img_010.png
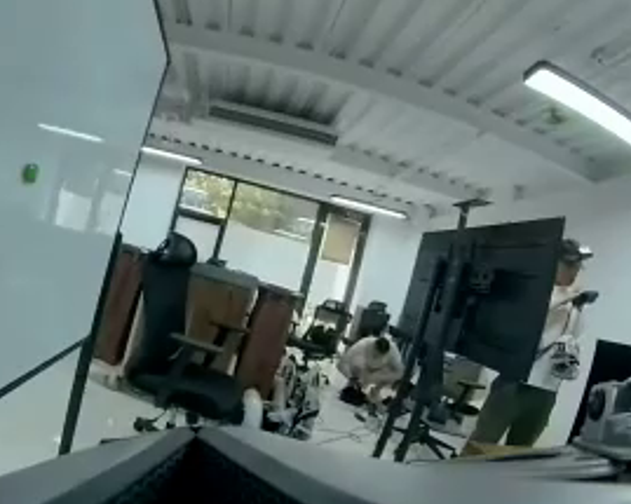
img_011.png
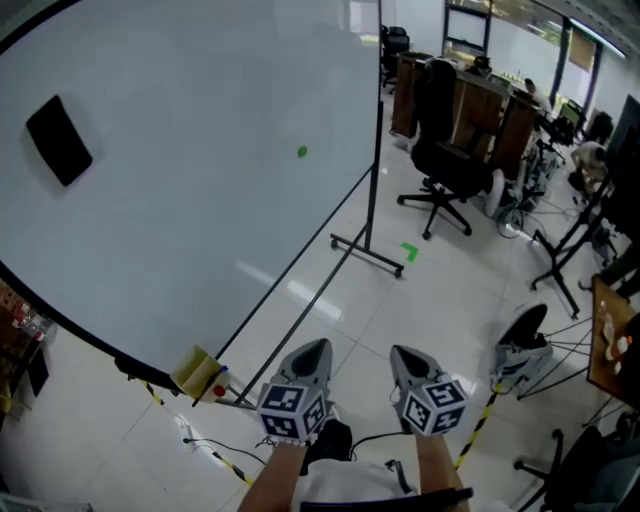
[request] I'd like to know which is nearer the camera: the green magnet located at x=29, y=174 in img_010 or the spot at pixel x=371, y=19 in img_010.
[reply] green magnet located at x=29, y=174 in img_010
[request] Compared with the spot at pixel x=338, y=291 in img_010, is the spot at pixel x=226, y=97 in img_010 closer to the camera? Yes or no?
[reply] yes
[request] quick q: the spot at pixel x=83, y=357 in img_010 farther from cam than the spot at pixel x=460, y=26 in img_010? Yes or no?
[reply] no
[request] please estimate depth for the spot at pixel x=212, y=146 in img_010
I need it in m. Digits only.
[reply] 4.21
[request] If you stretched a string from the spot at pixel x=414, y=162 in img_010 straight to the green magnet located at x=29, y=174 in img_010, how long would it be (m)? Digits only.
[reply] 4.68
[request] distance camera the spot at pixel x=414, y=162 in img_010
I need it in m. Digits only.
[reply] 4.63
